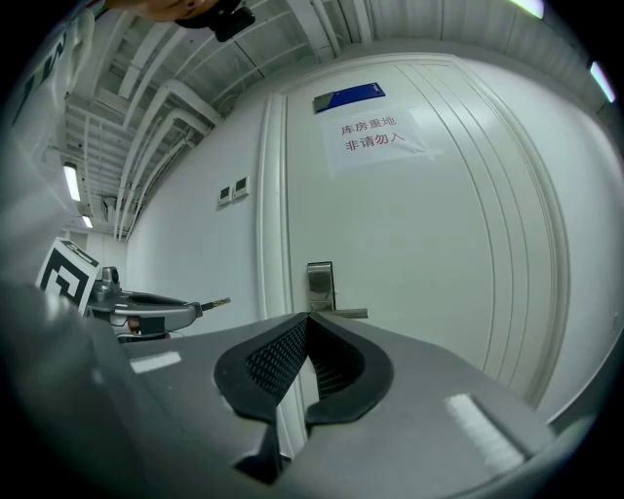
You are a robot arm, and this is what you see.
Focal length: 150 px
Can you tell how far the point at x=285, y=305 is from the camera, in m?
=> 0.42
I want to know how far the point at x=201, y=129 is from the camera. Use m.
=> 0.69
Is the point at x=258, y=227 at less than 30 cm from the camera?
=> nope
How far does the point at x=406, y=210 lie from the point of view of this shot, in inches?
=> 13
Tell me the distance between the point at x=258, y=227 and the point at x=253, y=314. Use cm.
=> 29
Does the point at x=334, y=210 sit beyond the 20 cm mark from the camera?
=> yep
